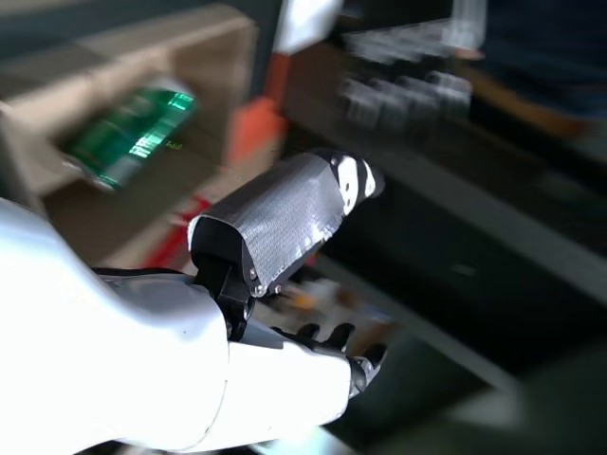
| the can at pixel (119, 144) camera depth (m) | 0.336 |
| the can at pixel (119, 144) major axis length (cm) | 12.5 |
